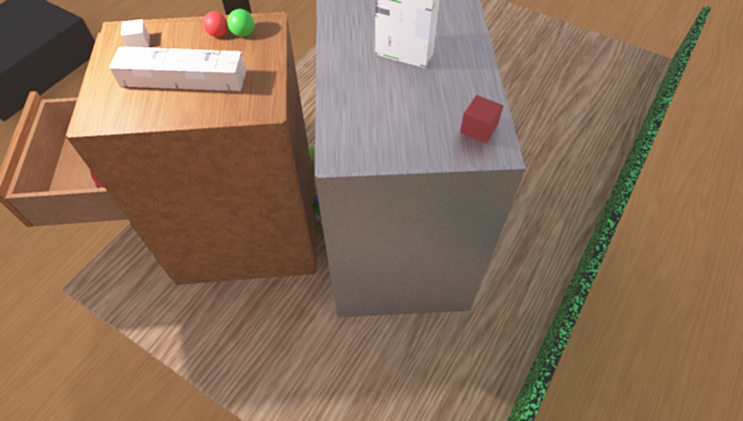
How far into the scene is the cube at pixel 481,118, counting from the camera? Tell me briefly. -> Roughly 713mm.
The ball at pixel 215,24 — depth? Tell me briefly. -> 850mm or so.
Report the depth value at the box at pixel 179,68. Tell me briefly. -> Looks like 781mm.
